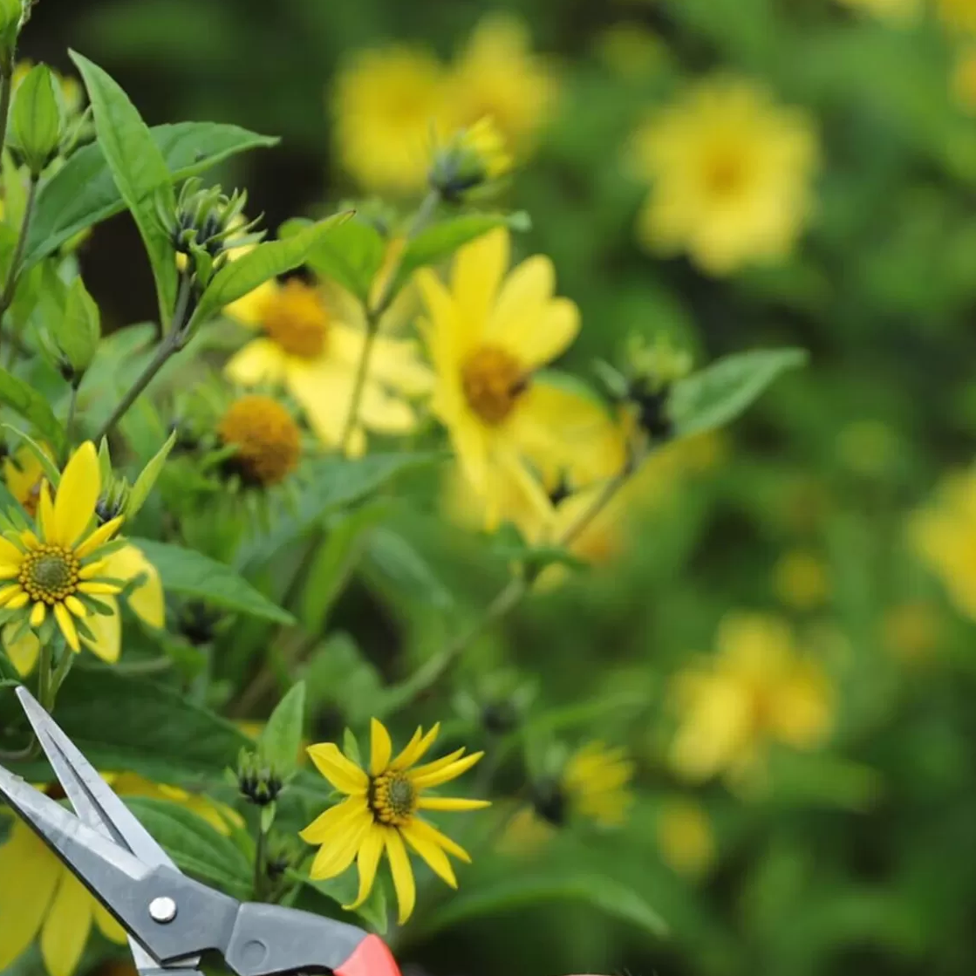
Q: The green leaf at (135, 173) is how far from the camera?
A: 62 cm
